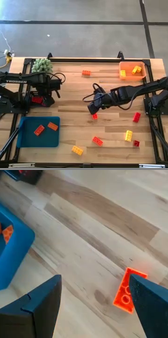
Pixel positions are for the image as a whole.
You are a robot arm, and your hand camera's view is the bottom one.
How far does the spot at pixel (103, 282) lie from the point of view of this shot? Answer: 27 cm
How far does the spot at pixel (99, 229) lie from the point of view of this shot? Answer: 28 cm
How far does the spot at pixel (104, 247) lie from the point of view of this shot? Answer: 28 cm
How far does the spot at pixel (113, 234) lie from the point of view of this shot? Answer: 27 cm
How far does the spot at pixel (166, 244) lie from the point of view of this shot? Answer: 24 cm
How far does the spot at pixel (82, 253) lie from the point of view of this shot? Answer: 29 cm
